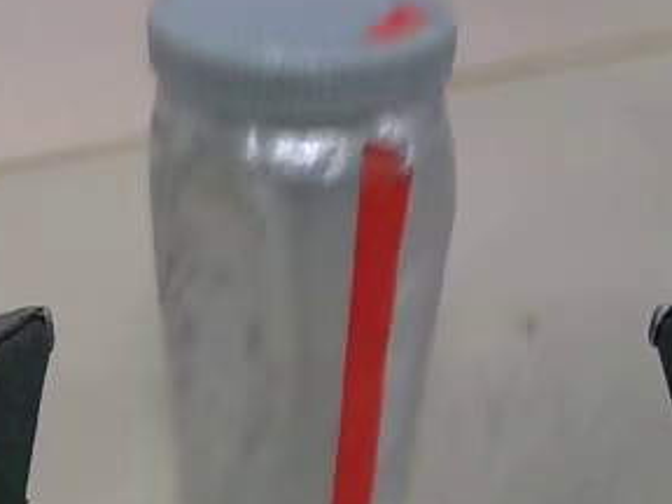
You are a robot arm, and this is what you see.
What's the depth to point column 260, row 43 (cm)? No need to be exact.
13 centimeters
As seen in the photo, which lies farther from the camera: point column 197, row 407 or point column 295, row 285?
Point column 197, row 407
Give me the range from the camera to point column 320, row 108. Give it in cm. No need to be exact.
13 centimeters
Estimate depth: point column 285, row 68. Give it in cm. No need to be exact.
13 centimeters
